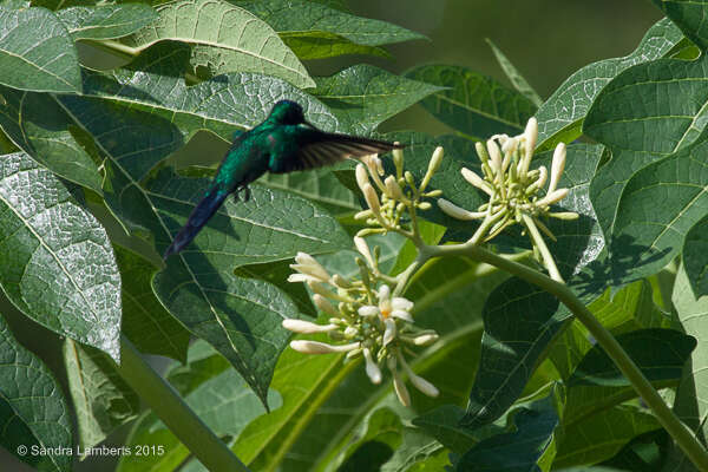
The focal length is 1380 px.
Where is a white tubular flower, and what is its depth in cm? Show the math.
Position in the image: (321, 347)
Edge pixels: (290, 346), (359, 347)
Apparent size = √((359 − 290)² + (347 − 346)²) = 69 px
True size ≈ 2.8 cm
Distance from the camera = focal length × true size ÷ apparent size = 1380 × 2.8 ÷ 69 = 56.0 cm
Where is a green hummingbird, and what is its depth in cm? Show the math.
Position in the image: (273, 157)
Edge pixels: (164, 254), (393, 143)
Apparent size = √((393 − 164)² + (254 − 143)²) = 254 px
True size ≈ 11.0 cm
Distance from the camera = focal length × true size ÷ apparent size = 1380 × 11.0 ÷ 254 = 59.8 cm
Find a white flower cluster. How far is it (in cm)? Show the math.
Position in the image: (361, 321)
Edge pixels: (295, 259), (437, 392)
Apparent size = √((437 − 295)² + (392 − 259)²) = 195 px
True size ≈ 8.0 cm
Distance from the camera = focal length × true size ÷ apparent size = 1380 × 8.0 ÷ 195 = 56.6 cm
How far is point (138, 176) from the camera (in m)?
0.627
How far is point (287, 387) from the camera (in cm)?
79.9
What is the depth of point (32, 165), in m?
0.596
